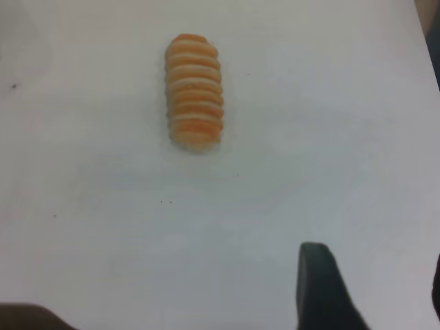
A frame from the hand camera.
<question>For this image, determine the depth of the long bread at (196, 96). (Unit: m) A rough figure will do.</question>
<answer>0.46 metres.</answer>
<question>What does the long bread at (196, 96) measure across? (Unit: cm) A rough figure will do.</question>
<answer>6 centimetres.</answer>
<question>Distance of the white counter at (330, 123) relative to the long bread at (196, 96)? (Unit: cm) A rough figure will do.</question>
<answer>17 centimetres.</answer>
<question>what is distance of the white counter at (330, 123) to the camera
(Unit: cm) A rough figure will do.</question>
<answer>50 centimetres.</answer>
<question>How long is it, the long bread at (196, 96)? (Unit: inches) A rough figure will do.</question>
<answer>6 inches.</answer>
